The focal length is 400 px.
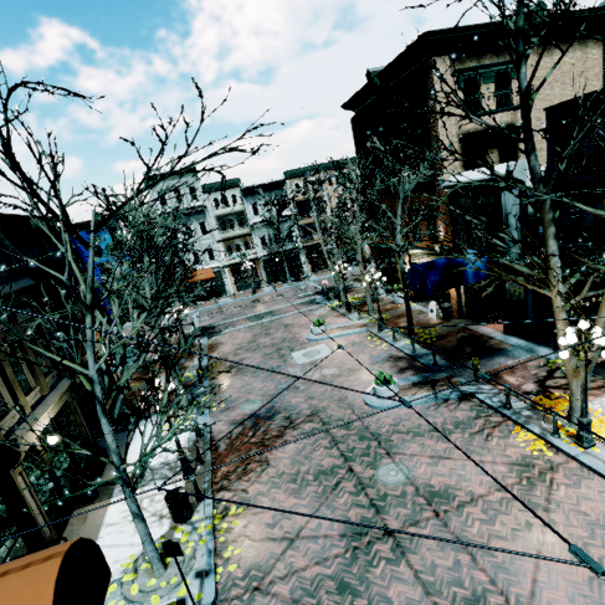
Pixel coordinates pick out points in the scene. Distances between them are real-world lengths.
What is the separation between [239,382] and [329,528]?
465 inches

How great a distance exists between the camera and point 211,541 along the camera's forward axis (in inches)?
404

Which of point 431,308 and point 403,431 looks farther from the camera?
point 431,308

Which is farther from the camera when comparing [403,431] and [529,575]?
[403,431]

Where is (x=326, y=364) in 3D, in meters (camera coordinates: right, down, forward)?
(1.27, 3.35, 20.60)

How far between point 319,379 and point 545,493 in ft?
35.9

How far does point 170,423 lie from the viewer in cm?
1290

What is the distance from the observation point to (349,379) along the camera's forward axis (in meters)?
18.3

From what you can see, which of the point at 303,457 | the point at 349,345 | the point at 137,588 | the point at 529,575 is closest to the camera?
the point at 529,575

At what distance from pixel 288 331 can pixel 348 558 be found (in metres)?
19.5

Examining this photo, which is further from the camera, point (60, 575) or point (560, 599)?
point (560, 599)

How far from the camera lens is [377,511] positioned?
1015 cm

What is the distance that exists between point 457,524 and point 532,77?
1087 cm

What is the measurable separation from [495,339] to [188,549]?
1568cm

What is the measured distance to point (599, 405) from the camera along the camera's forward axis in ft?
39.7

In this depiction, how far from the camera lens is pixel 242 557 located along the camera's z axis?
968 cm

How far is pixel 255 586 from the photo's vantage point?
877 centimetres

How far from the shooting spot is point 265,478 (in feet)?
41.1

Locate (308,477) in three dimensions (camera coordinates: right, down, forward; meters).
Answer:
(0.21, 5.56, 12.11)

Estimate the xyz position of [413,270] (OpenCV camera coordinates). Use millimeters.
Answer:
(5194, -1415, 18577)

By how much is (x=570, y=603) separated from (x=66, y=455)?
1490 cm

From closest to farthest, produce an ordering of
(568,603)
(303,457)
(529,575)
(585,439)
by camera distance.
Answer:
(568,603) → (529,575) → (585,439) → (303,457)

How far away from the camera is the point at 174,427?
383 inches
